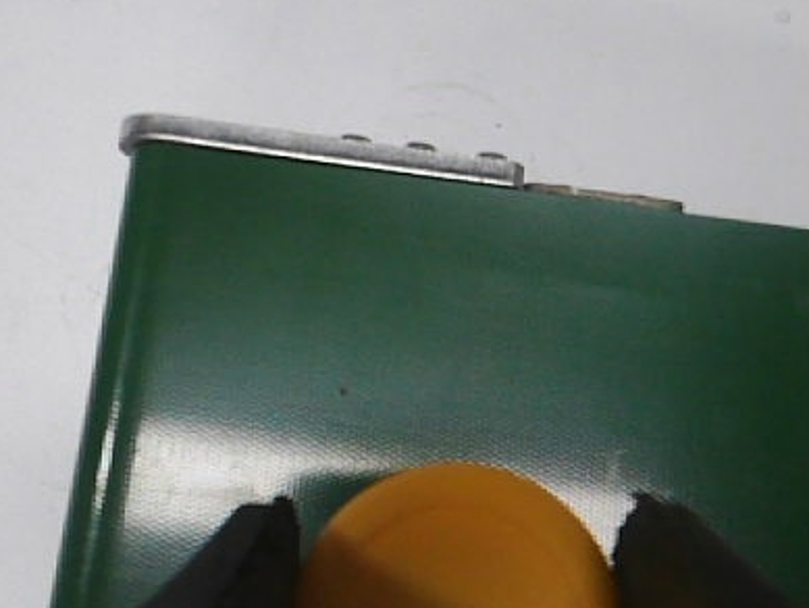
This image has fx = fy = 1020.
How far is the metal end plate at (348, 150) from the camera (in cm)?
20.3
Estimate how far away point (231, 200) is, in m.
0.20
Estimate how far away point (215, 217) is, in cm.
20.0
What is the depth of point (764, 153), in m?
0.28
